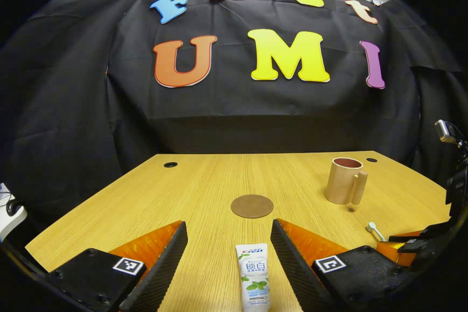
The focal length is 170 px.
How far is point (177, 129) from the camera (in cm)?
68.9
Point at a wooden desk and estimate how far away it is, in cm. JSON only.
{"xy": [189, 182], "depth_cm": 45.3}
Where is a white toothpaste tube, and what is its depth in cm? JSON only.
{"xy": [253, 279], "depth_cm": 15.8}
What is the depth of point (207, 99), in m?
0.657
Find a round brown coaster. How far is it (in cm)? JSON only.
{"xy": [252, 206], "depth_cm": 33.7}
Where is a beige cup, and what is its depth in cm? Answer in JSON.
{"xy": [346, 180], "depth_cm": 28.5}
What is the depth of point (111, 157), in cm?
62.8
